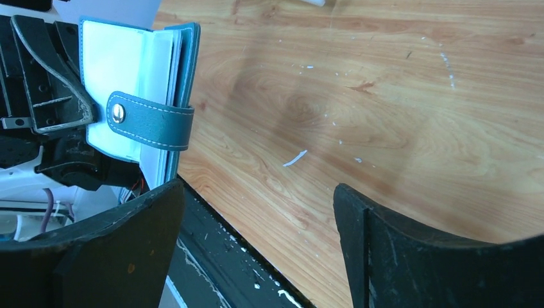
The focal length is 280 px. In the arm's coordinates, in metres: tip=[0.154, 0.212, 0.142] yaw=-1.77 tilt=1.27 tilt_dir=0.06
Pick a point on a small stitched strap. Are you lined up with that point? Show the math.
Small stitched strap: at (155, 124)
Spot straight below the gripper: (355, 205)
Offset right in the picture ≈ -0.065 m
Offset up in the picture ≈ 0.044 m
Picture right, in the arm's axes = (cos(yaw), sin(yaw)) = (cos(-1.77), sin(-1.77)) = (-0.198, -0.980)
Picture up, in the arm's axes = (-sin(yaw), cos(yaw)) = (0.980, -0.198)
Move = offset right · picture right + offset up · picture up = -0.065 · (-0.198, -0.980) + 0.044 · (0.980, -0.198) = (0.056, 0.055) m
New position = tip + move = (0.154, 0.212) + (0.056, 0.055) = (0.210, 0.267) m
Length of the move = √(0.056² + 0.055²) = 0.078 m
Lined up (within 0.02 m)? 0.078 ≥ 0.02, so no
